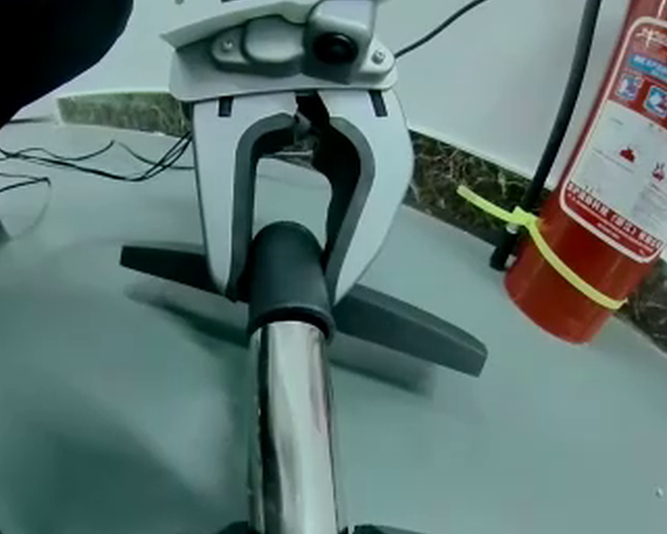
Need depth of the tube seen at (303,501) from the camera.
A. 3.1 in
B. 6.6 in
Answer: A
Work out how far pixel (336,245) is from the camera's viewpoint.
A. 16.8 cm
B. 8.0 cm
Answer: A
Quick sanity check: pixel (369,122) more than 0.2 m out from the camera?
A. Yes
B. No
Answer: B
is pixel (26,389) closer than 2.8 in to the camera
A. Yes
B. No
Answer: B
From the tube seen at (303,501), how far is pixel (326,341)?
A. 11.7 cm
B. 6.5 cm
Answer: B
